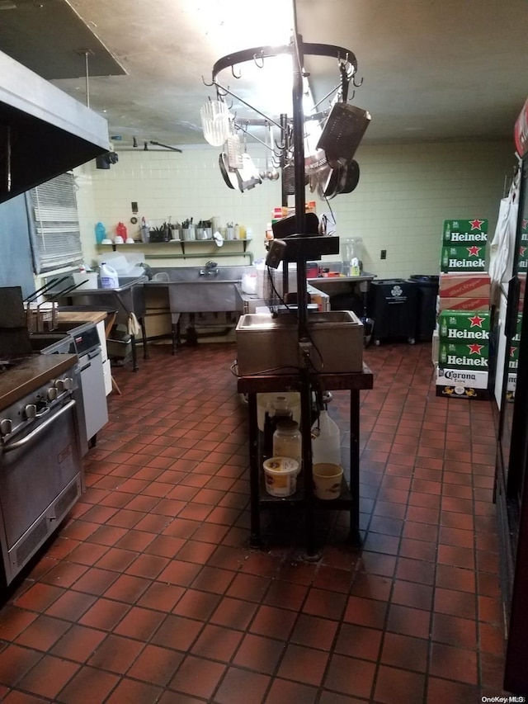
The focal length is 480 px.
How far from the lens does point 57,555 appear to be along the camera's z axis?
2066 millimetres

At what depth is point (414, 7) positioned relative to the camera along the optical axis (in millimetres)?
2271

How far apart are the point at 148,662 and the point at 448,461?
194 cm

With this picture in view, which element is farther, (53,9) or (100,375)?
(100,375)

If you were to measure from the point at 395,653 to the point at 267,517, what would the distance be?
2.84 ft

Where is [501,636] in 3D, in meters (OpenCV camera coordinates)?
(0.79, 0.95, 1.59)

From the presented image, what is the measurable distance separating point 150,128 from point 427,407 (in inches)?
144

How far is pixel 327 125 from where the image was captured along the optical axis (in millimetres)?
1672

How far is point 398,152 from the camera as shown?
569 cm

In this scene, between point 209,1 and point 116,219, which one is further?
point 116,219

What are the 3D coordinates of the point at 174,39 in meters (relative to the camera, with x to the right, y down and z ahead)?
(-0.48, -1.69, 2.57)

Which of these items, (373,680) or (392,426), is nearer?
(373,680)

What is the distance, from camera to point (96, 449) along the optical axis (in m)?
3.05

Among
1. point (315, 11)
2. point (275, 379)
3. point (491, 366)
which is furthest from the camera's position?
point (491, 366)

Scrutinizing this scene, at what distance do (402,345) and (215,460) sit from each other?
3.36 metres

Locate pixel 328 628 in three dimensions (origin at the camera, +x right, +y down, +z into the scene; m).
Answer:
(0.22, 0.96, 1.65)

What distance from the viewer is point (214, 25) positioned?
2.40m

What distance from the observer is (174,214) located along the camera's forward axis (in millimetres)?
5602

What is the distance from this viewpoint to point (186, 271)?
569 centimetres

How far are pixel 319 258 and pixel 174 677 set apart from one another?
1.44 metres

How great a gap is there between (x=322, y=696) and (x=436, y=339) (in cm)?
331

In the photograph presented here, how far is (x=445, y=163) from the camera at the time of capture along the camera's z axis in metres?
5.69

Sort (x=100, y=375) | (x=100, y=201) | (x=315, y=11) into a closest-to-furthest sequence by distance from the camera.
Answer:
(x=315, y=11)
(x=100, y=375)
(x=100, y=201)
